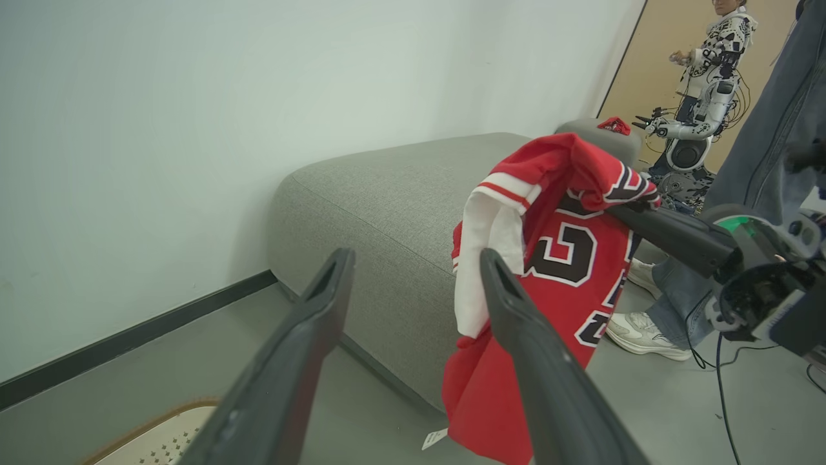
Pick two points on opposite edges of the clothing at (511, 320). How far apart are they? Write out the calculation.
Physical span ≈ 20.8 cm
Edges: (458, 442), (589, 143)
Span in pixels = √((589 - 458)² + (442 - 143)²) = 326 px
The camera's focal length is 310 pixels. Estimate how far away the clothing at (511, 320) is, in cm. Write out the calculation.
Depth = focal length · physical span / span in pixels = 310 · 20.8 / 326 = 19.8 cm
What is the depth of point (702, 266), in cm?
18.6
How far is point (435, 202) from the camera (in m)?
0.54
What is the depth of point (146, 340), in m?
0.56
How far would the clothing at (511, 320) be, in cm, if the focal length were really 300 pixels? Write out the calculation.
Depth = focal length · physical span / span in pixels = 300 · 20.8 / 326 = 19.1 cm
